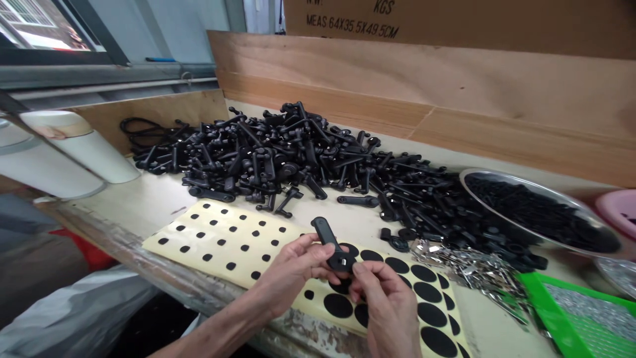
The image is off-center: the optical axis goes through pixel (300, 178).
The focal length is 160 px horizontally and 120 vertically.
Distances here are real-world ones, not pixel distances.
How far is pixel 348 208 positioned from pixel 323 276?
190mm

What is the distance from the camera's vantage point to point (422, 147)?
18.35 inches

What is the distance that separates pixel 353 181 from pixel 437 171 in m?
0.249

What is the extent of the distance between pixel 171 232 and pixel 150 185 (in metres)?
0.195

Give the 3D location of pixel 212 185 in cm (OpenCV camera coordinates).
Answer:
(-20.5, 2.2, 36.1)

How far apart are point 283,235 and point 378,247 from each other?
0.187 meters

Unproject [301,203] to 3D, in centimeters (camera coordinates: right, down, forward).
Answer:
(0.2, 7.8, 37.0)

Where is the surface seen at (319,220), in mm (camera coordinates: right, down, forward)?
(31, 87, 246)

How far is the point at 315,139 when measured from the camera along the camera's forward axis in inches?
16.34

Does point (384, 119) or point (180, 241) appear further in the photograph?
point (384, 119)

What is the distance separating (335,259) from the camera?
8.22 inches

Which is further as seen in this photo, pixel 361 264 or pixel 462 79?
pixel 462 79

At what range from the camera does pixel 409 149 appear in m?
0.479

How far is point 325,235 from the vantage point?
237mm

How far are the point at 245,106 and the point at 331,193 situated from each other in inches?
21.94

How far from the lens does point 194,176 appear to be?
1.209 ft

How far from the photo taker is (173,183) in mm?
380

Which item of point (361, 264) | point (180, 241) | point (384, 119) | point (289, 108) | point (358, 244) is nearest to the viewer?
point (361, 264)

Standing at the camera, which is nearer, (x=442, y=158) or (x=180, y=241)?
(x=180, y=241)

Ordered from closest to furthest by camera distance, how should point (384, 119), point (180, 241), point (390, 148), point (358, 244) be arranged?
point (180, 241)
point (358, 244)
point (384, 119)
point (390, 148)

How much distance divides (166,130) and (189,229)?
45.7cm

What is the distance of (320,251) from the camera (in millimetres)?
204

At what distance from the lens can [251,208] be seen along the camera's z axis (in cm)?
34.3
